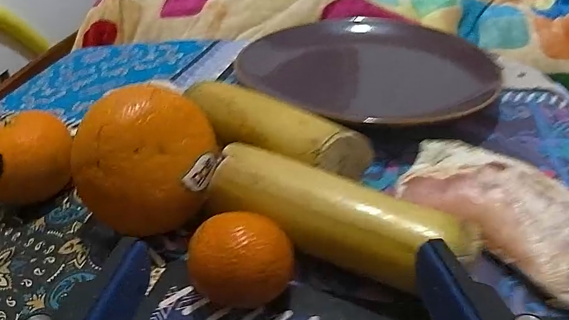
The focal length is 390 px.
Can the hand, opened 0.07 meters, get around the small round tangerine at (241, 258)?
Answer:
yep
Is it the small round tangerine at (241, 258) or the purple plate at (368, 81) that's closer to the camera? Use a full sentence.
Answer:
Comparing how far the small round tangerine at (241, 258) and the purple plate at (368, 81) are from the camera, the nearer is the small round tangerine.
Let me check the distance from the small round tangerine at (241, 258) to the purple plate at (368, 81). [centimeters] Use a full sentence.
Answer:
Measured point to point, the small round tangerine at (241, 258) and the purple plate at (368, 81) are 19.2 centimeters apart.
